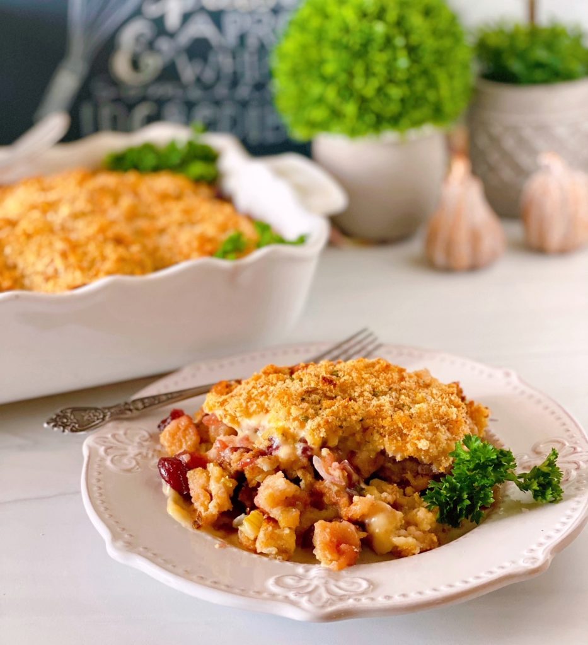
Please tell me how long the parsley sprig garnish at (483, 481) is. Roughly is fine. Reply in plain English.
Approximately 0.06m.
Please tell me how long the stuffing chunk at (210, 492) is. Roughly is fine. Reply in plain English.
Approximately 0.03m.
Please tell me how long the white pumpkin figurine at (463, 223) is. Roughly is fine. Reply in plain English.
Approximately 0.08m.
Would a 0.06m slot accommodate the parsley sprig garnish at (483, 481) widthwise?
yep
